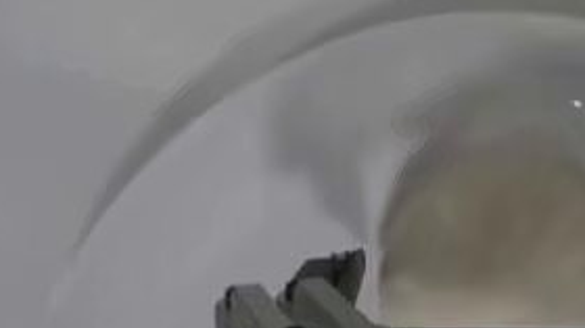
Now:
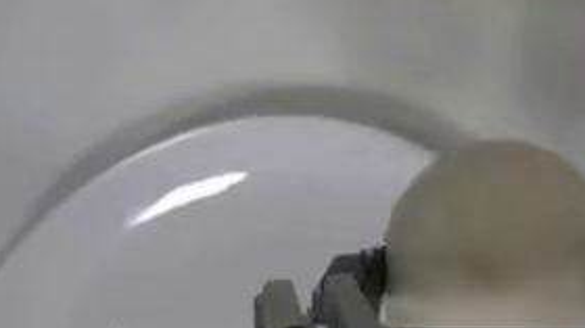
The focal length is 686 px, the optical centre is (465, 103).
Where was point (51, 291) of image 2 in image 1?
[190, 244]
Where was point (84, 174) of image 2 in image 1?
[242, 71]
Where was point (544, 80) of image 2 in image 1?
out of view
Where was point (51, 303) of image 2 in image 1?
[189, 263]
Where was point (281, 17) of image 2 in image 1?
out of view
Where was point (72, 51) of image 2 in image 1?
out of view
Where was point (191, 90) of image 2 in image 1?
out of view
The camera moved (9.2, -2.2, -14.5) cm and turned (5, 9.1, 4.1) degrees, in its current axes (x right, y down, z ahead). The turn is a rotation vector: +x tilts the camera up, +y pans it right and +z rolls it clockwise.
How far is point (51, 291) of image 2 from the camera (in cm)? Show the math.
In image 1: (190, 244)
Lens distortion: small
Without the rotation = (190, 244) rotated by (-5, -9.1, -4.1) degrees = (59, 348)
Shift in y = 348 - 291 = 57 px
Pixels from centre = 348 - 103 = 245 px
Depth = (focal length * move down - pixels from centre * move ahead) / shift = (686 * (-2.2) - 245 * (-14.5)) / 57 = (-1509.2 - (-3552.5)) / 57 = 2043.3 / 57 = 35.8 cm
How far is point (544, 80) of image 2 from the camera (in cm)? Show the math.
In image 1: out of view, so can't triangulate
Depth ≈ 43.6 cm
